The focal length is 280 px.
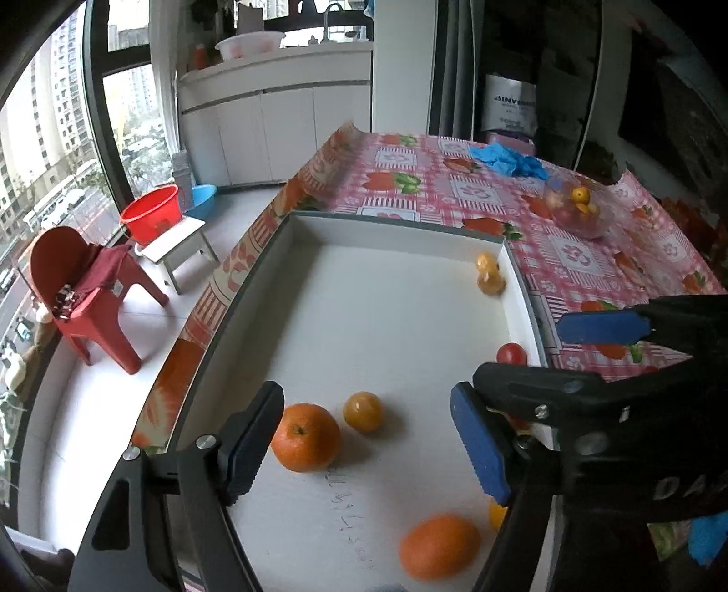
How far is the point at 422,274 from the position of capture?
0.826ft

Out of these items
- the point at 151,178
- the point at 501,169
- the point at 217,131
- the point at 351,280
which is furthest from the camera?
the point at 151,178

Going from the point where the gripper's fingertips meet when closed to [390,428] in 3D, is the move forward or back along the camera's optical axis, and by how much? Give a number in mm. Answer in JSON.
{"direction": "forward", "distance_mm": 30}

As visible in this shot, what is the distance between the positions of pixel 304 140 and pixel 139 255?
1.048 meters

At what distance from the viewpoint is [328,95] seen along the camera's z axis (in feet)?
3.613

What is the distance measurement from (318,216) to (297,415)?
188 millimetres

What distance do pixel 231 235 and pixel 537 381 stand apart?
1.453 m

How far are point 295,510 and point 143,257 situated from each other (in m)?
1.394

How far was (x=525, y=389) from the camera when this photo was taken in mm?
78

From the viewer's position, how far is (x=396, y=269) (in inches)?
10.03

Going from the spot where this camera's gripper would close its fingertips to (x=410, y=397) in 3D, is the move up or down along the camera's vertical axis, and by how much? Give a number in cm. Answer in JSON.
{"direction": "down", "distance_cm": 2.1}

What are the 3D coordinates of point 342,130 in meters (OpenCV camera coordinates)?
(-0.050, -0.370, 0.488)

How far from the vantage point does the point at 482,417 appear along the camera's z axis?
84mm

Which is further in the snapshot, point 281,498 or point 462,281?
point 462,281

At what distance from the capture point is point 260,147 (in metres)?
1.333

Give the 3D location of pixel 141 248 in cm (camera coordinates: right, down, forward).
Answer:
(-110.8, -31.0, 102.3)

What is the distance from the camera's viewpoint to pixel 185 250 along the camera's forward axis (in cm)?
100.9

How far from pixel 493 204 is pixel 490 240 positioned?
16.2 cm

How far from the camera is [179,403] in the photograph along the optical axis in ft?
0.495

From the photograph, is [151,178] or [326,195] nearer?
[326,195]

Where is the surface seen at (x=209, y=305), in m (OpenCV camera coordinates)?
(-0.120, -0.005, 0.190)

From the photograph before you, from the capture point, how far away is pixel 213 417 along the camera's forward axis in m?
0.155

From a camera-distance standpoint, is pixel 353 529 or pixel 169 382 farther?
pixel 169 382

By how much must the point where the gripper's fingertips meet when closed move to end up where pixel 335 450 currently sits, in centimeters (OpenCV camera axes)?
(-1.6, 3.8, 0.4)

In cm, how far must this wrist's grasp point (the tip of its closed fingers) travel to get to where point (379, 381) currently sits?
5.3

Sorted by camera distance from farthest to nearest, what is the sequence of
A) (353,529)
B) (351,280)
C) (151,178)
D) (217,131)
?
(151,178) → (217,131) → (351,280) → (353,529)

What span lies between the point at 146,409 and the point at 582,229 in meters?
0.517
